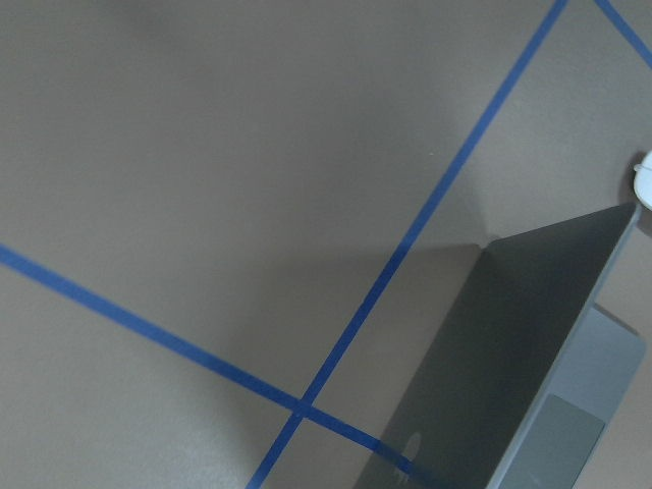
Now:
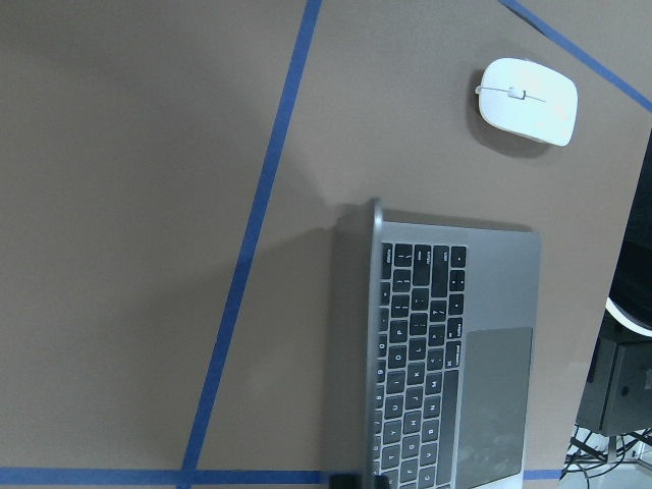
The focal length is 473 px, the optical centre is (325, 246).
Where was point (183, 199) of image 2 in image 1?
[377, 182]
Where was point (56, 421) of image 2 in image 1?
[230, 322]
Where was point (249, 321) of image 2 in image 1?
[390, 299]
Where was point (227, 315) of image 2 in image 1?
[377, 287]
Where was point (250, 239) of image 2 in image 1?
[413, 232]
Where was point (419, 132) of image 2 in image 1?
[575, 189]
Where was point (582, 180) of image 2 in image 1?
out of view
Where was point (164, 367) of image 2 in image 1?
[317, 311]
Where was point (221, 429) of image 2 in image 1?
[340, 380]
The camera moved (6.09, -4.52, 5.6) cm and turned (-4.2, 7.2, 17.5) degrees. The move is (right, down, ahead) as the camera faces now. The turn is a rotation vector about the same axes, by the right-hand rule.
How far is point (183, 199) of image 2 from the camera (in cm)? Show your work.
Same point in image 1: (377, 182)
Lens distortion: small
Corrected for the turn = (377, 182) rotated by (4.2, -7.2, -17.5) degrees = (291, 143)
Parallax in x = 291 - 183 = 108 px
Pixels from centre = 291 - 325 = -34 px
Depth = (focal length × move right - pixels from centre × move ahead) / parallax = (473 × 6.09 - (-34) × 5.6) / 108 = (2880.57 - (-190.4)) / 108 = 3070.97 / 108 = 28.4 cm
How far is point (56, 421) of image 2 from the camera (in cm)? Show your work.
Same point in image 1: (230, 322)
Lens distortion: small
Corrected for the turn = (230, 322) rotated by (4.2, -7.2, -17.5) degrees = (192, 324)
Parallax in x = 192 - 56 = 136 px
Pixels from centre = 192 - 325 = -133 px
Depth = (focal length × move right - pixels from centre × move ahead) / parallax = (473 × 6.09 - (-133) × 5.6) / 136 = (2880.57 - (-744.8)) / 136 = 3625.37 / 136 = 26.7 cm
